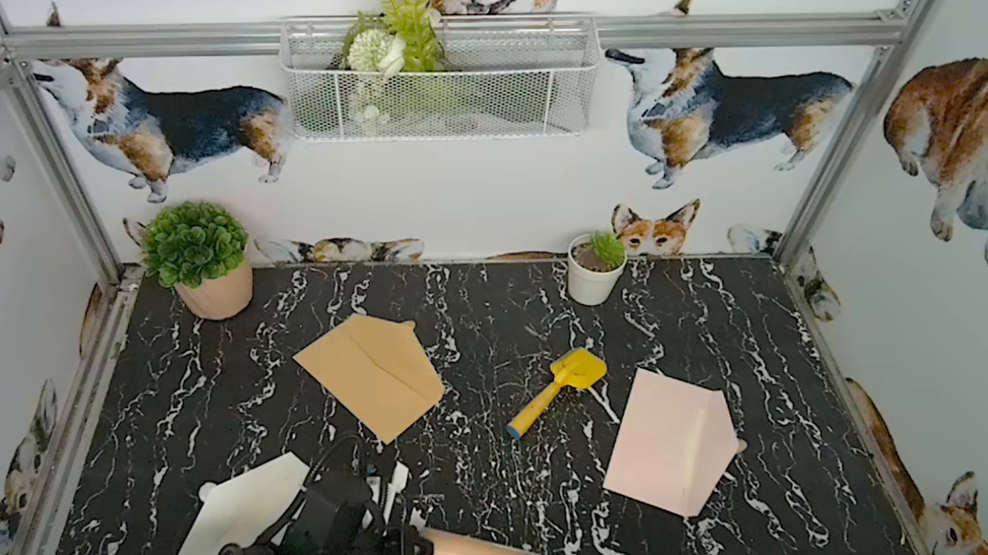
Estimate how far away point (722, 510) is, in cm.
94.6
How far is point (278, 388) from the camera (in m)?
1.083
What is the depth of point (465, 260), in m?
1.271
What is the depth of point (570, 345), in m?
1.135
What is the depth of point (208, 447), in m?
1.016
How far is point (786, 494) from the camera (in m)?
0.960
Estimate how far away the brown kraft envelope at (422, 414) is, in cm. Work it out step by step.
Actual size ≈ 10.7 cm
Endpoints: (399, 441), (446, 387)
Size in pixels = sqrt((446 - 399)^2 + (441 - 387)^2) = 72 px
Focal length ≈ 710 px
Depth = focal length * actual size / size in pixels = 710 * 10.7 / 72 = 105.5 cm
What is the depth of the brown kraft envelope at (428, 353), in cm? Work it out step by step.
Actual size ≈ 12.3 cm
Endpoints: (409, 319), (446, 387)
Size in pixels = sqrt((446 - 409)^2 + (387 - 319)^2) = 77 px
Depth = focal length * actual size / size in pixels = 710 * 12.3 / 77 = 113.4 cm
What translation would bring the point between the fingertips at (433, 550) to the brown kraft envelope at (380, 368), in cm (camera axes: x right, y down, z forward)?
-7.7, -21.2, 21.4
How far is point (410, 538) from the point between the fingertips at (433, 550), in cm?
10.3
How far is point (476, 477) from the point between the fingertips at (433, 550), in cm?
13.9
